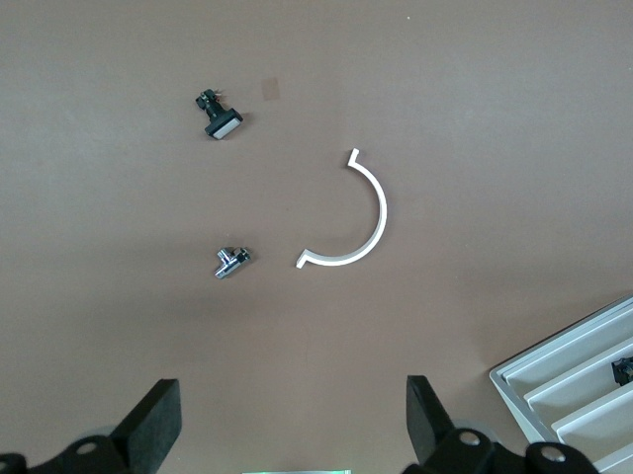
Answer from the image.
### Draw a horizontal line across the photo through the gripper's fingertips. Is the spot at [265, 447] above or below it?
In the photo, the spot at [265, 447] is below the gripper's fingertips.

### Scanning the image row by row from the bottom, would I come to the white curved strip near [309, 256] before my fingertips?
No.

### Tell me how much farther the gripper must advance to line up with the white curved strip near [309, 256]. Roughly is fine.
42 centimeters ahead.

